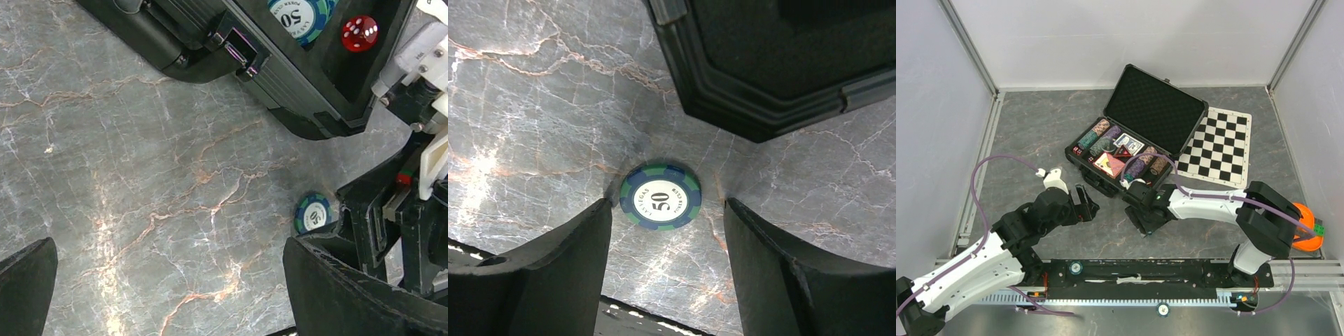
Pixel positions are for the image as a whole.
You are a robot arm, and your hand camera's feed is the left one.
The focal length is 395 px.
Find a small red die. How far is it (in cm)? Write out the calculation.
Pixel: (358, 32)
Edges: (342, 34), (378, 34)
Size in pixels = 378 - 342 = 36 px
Physical size ~ 2.4 cm
Depth = focal length * physical size / size in pixels = 395 * 2.4 / 36 = 26.3 cm
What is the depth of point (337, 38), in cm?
27.7
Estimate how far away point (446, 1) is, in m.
0.393
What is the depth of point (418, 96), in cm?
18.2
